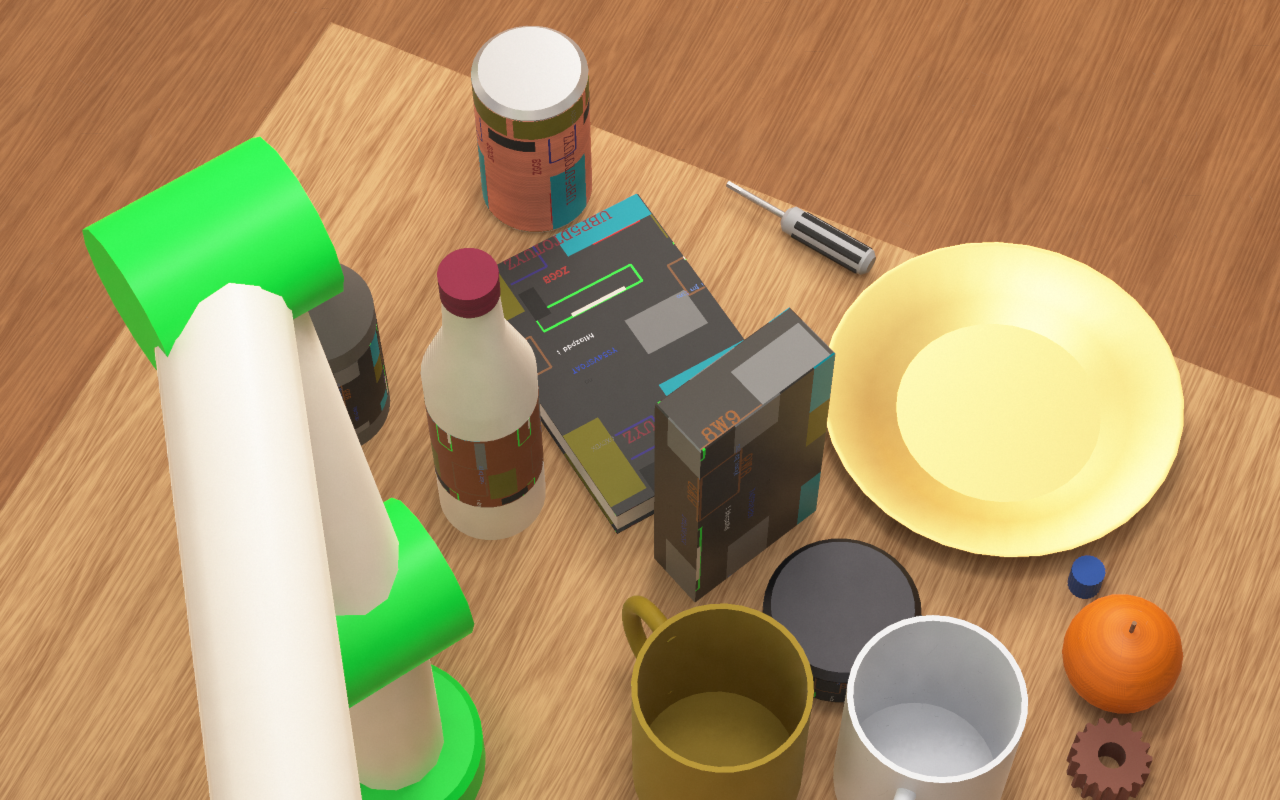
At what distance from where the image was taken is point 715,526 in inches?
53.82

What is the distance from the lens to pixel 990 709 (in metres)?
1.355

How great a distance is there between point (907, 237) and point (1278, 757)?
3.159ft

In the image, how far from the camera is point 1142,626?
136.1 cm

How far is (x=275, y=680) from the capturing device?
3.221 feet

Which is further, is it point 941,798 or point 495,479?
point 495,479

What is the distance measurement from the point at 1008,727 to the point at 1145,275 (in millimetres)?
1006

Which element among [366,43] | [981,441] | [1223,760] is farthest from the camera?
[366,43]

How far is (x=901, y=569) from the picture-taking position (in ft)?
4.605

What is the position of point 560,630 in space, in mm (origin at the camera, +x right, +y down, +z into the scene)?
(-43, 126, 1424)

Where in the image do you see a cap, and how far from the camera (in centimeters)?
(1086,577), 142.0 centimeters

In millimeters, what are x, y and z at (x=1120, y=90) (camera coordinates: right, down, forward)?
(436, -281, 2361)

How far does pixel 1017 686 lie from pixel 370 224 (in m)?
0.500

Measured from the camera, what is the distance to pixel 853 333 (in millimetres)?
1492

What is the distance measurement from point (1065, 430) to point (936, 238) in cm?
82.0

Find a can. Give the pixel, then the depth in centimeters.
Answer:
(838, 604), 139.3 centimeters

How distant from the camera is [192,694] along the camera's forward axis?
4.612 ft

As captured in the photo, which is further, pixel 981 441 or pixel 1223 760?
pixel 981 441

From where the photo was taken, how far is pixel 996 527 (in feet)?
4.722
